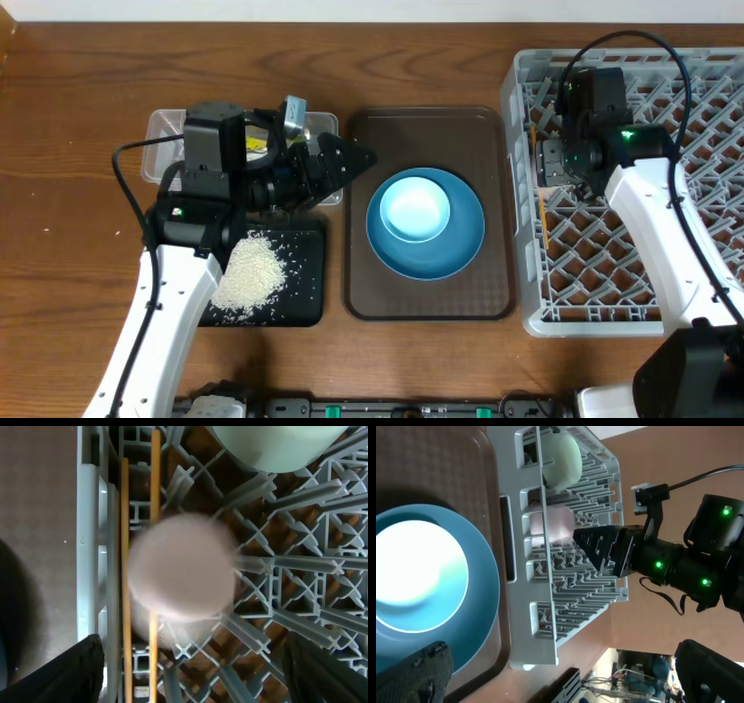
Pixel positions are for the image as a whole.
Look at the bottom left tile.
The pink cup located at (184, 568) and the spot at (105, 555): which is further from the camera? -> the spot at (105, 555)
The spot at (281, 489) and the mint-green bowl located at (275, 445): which is further from the camera? -> the spot at (281, 489)
The spot at (303, 554) and the spot at (307, 451): which is further from the camera? -> the spot at (303, 554)
The spot at (266, 621) and the spot at (125, 487): which is further from the camera? -> the spot at (266, 621)
